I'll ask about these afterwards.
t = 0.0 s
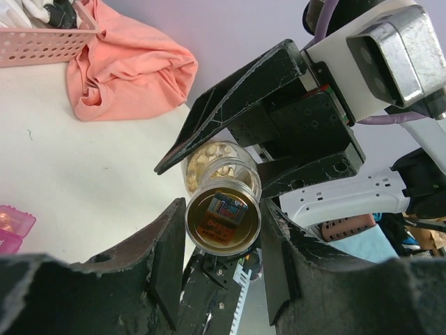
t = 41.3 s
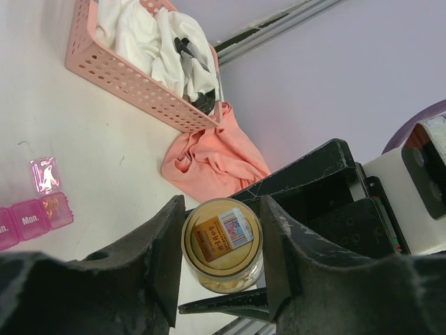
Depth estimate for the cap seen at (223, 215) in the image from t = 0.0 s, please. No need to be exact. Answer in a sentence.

The cap seen at (223, 215) in the image from t = 0.0 s is at a depth of 5 in.

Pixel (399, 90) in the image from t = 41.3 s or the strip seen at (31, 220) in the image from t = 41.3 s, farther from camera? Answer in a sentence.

When pixel (399, 90) in the image from t = 41.3 s and the strip seen at (31, 220) in the image from t = 41.3 s are compared by camera distance, the farther is pixel (399, 90) in the image from t = 41.3 s.

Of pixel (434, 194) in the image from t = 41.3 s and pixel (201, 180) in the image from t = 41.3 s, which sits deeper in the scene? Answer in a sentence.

Between pixel (434, 194) in the image from t = 41.3 s and pixel (201, 180) in the image from t = 41.3 s, the more distant from the lens is pixel (201, 180) in the image from t = 41.3 s.

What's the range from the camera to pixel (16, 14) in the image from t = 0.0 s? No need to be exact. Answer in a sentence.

The z-distance from the camera to pixel (16, 14) in the image from t = 0.0 s is 14 in.

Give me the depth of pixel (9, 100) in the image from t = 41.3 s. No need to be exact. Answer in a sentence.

The photo places pixel (9, 100) in the image from t = 41.3 s at a depth of 12 in.

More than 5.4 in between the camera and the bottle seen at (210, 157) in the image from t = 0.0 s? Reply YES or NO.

YES

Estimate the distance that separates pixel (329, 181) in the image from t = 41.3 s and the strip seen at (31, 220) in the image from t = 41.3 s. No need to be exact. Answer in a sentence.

The real-world distance between pixel (329, 181) in the image from t = 41.3 s and the strip seen at (31, 220) in the image from t = 41.3 s is approximately 11 in.

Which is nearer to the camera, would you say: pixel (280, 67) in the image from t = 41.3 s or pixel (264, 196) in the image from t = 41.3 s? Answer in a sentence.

Between pixel (280, 67) in the image from t = 41.3 s and pixel (264, 196) in the image from t = 41.3 s, the one that comes first in depth is pixel (264, 196) in the image from t = 41.3 s.

